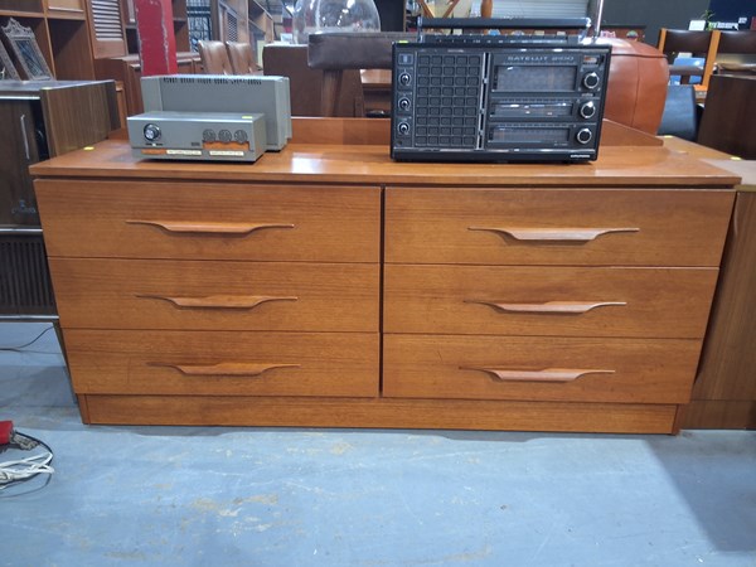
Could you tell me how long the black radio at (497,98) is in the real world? 0.45 m
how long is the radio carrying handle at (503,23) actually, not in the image 0.38 m
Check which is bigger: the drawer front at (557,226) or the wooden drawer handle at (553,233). the drawer front
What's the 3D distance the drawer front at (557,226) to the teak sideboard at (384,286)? 0.39 m
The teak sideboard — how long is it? 1.43 m
